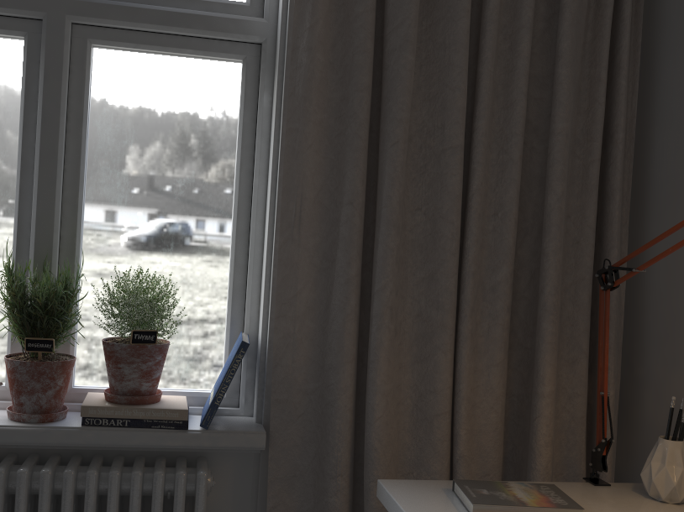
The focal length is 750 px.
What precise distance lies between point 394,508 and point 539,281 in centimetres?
65

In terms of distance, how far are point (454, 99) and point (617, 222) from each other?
1.60 feet

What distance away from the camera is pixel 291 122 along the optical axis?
169 cm

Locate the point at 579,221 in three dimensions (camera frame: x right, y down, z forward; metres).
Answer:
(0.57, -0.08, 1.81)

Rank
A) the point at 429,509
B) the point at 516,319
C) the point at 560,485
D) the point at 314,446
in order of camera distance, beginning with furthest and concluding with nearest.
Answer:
the point at 516,319
the point at 314,446
the point at 560,485
the point at 429,509

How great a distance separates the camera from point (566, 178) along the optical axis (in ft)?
5.77

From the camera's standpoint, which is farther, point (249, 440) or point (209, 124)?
point (209, 124)

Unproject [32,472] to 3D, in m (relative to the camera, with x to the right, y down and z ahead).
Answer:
(-0.68, 0.47, 1.59)

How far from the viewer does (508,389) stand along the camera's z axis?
1825 mm

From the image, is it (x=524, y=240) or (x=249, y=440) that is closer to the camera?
(x=249, y=440)

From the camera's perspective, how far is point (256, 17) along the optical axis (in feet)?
6.11

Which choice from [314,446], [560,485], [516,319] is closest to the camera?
[560,485]

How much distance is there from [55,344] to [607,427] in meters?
1.29

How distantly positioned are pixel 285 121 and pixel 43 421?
879mm

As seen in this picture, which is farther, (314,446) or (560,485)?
(314,446)

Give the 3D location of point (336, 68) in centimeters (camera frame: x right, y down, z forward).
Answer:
(-1, -43, 171)

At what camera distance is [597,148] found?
5.92ft

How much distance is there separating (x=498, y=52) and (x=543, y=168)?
30cm

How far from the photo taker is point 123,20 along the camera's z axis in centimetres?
177

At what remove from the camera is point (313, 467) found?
67.3 inches

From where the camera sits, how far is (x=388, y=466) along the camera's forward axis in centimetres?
166

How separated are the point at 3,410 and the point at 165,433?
16.0 inches

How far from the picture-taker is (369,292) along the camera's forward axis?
5.76 feet
